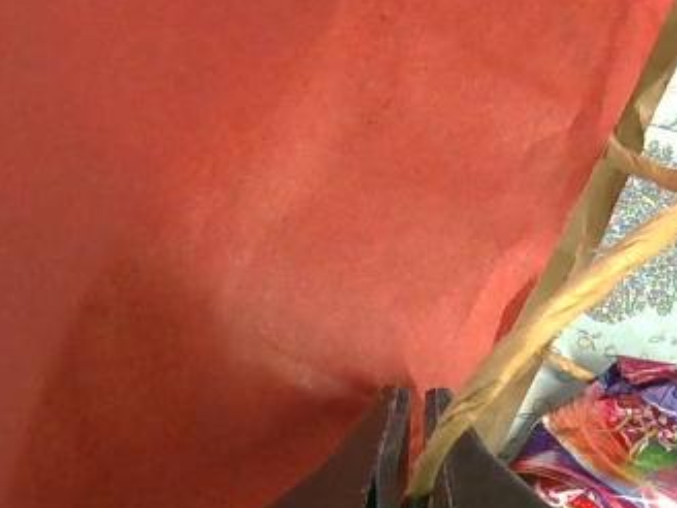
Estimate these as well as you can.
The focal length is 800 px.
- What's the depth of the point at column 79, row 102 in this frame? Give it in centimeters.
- Somewhere near 16.4 cm.
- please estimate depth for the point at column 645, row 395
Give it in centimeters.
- Roughly 30.9 cm.
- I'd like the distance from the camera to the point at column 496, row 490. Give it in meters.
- 0.091 m, roughly.
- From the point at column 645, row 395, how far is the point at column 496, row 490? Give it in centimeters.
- Estimated: 24.3 cm.
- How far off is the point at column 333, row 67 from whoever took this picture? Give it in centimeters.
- 16.0 cm, roughly.
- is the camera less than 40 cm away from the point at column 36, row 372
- Yes
